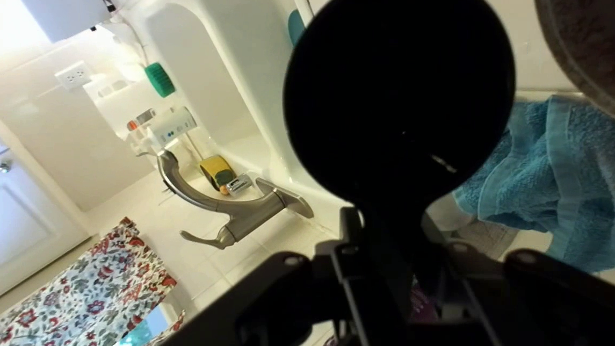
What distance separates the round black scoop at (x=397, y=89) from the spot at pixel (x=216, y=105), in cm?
approximately 116.8 centimeters
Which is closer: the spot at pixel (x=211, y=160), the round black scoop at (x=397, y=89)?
the round black scoop at (x=397, y=89)
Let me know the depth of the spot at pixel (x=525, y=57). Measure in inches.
approximately 11.3 inches
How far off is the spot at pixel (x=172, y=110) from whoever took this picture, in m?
approximately 1.419 meters
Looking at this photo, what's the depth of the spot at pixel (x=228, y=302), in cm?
approximately 10.1 centimeters
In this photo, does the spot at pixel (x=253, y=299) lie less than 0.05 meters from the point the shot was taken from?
no
